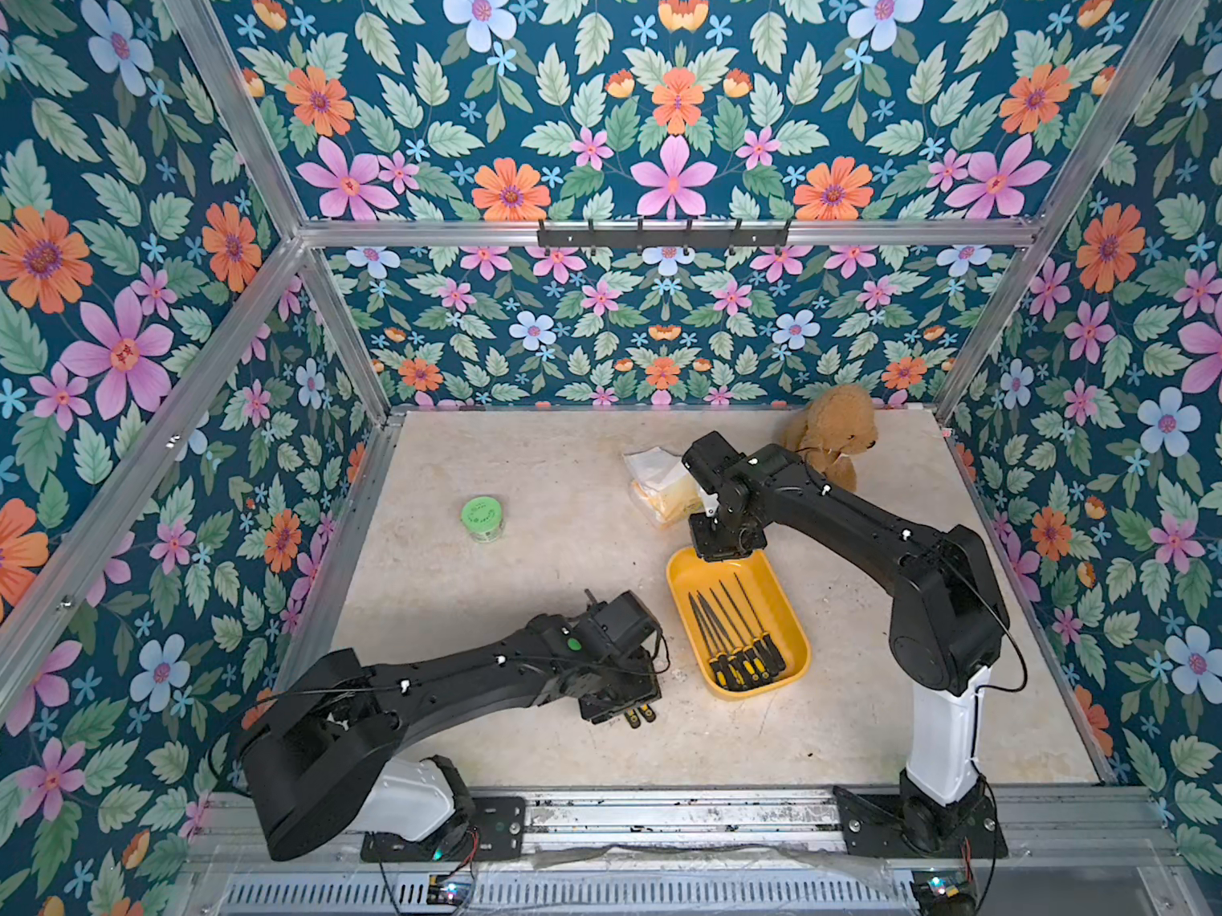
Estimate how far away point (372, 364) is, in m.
1.180
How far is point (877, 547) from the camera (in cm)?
54.7
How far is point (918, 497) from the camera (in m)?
1.103
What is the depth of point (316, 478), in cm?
105.3
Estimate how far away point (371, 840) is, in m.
0.744
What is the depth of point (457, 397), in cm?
125.3
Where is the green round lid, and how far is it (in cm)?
(482, 516), 100.5 cm
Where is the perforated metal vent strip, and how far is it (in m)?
(780, 886), 0.716 m
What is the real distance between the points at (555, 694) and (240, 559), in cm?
55.8
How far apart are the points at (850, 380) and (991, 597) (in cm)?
75.0
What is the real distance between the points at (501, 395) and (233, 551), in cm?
56.9
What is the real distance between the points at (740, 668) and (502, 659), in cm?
45.2
